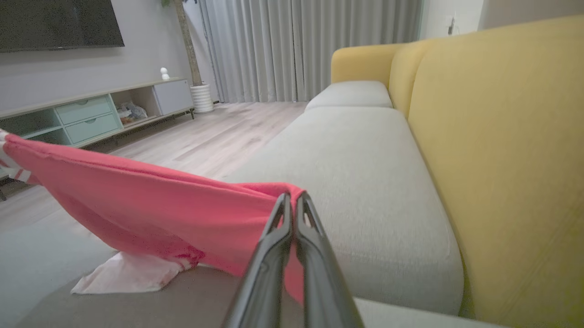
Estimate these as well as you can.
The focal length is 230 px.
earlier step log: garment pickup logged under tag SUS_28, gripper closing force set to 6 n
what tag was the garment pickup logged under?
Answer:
it was logged under tag SUS_28.
Tell me how far it is between the spot at (132,142) and the spot at (130,111). In m, please.
Answer:
approximately 0.32 m
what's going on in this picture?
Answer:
a gripper is holding up a pinkish-red piece of fabric over a grey and yellow sofa in a living room with a tv and a low cabinet.
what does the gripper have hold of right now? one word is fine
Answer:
cloth
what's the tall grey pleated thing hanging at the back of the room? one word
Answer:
curtain
Guess how far the spot at (266,137) is from the lens. In m, please.
Answer:
approximately 1.99 m
